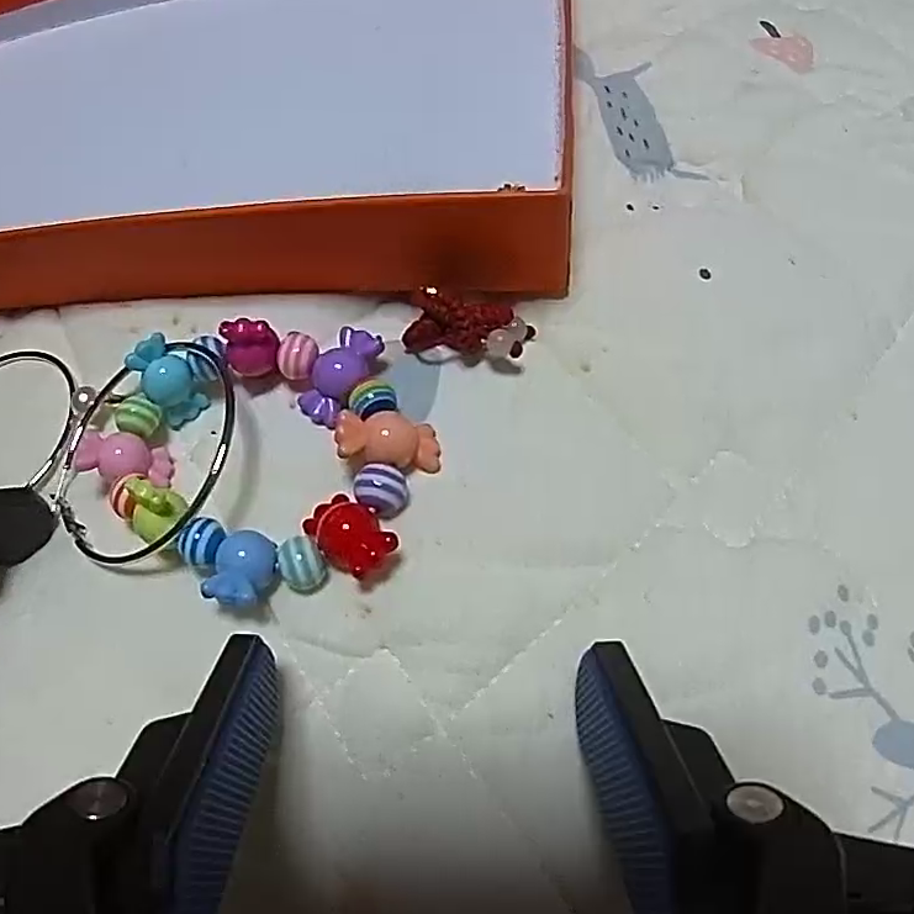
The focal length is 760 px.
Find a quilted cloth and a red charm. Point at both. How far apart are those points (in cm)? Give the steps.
Quilted cloth: pixel (860, 428), depth ≈ 12.4 cm
Red charm: pixel (345, 528), depth ≈ 11.8 cm
Difference across the image ≈ 9.4 cm
Depth difference = 12.4 - 11.8 = 0.6 cm
Total distance = sqrt(difference across the image^2 + depth difference^2) = sqrt(9.4^2 + 0.6^2) = 9.4 cm
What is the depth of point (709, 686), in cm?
10.5
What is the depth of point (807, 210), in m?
0.153
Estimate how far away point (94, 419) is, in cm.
14.4
